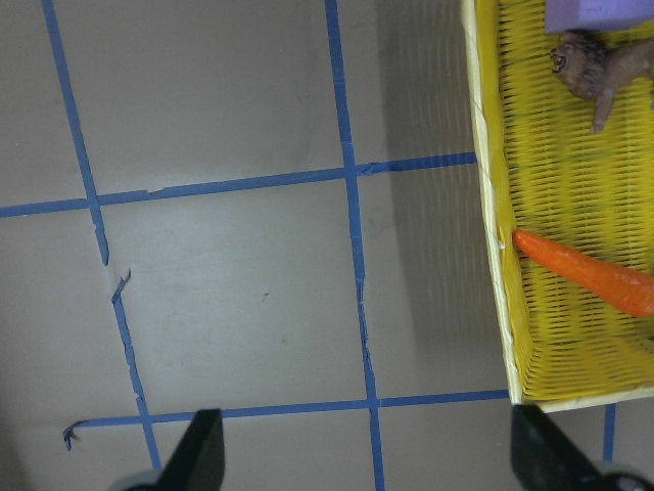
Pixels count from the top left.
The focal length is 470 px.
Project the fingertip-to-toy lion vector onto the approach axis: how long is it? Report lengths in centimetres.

21.6 cm

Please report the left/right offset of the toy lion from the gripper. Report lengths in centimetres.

right 18.6 cm

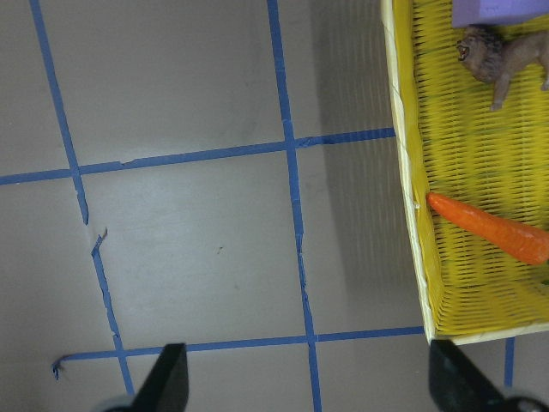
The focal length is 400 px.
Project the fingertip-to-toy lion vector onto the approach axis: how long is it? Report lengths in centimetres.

21.7 cm

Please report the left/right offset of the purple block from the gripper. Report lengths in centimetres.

right 15.2 cm

